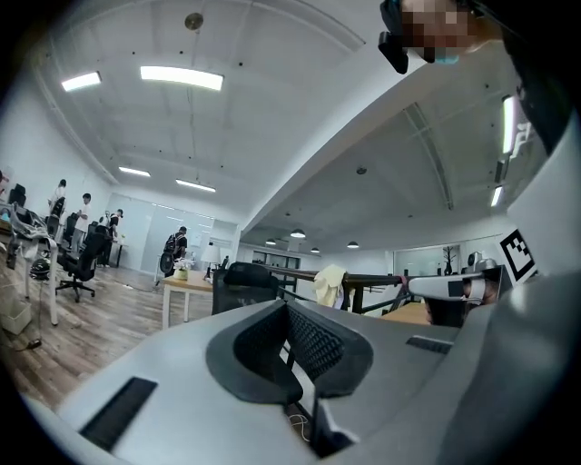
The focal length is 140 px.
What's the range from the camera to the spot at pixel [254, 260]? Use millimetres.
About 7322 mm.

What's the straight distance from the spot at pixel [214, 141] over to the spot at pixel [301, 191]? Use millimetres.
Estimated: 2854 mm.

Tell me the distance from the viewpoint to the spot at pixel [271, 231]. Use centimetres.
It's roughly 754.5 cm from the lens.

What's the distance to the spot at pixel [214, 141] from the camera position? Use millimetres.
I'd say 2821 mm.

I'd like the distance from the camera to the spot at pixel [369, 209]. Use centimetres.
Looks like 460.0 cm.

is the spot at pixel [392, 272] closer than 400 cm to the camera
nope

